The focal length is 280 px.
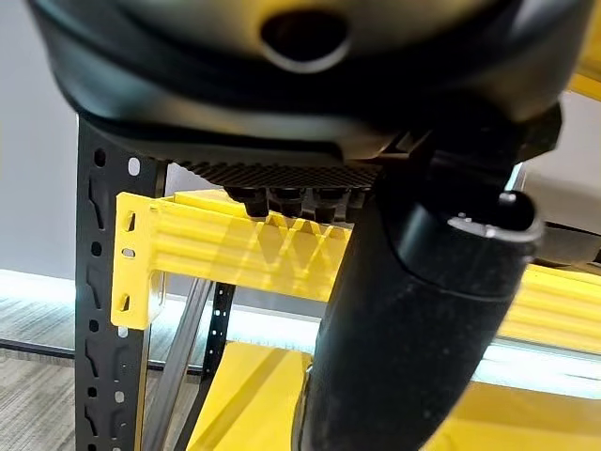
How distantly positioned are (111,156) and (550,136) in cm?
23.5

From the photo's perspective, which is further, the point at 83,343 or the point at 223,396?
the point at 223,396

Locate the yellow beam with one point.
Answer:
(236, 255)

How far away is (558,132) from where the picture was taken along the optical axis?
69 millimetres

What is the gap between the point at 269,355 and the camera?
0.73m

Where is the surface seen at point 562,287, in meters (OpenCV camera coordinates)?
(0.193, 0.039, 0.220)

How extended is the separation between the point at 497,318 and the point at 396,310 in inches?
0.94

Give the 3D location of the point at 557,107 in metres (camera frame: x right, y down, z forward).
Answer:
(0.056, -0.030, 0.064)

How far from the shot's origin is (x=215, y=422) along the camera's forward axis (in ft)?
1.73

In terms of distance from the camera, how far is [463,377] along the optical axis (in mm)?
72

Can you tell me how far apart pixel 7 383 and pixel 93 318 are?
2.363ft

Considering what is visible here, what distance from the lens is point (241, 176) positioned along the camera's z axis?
79 mm

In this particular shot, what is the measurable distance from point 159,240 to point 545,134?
0.22m

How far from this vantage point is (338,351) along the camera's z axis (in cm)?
8.2

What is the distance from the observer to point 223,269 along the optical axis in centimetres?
21.1

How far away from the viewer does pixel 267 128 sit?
58 mm

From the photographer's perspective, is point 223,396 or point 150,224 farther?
point 223,396

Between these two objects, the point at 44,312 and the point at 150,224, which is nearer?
the point at 150,224
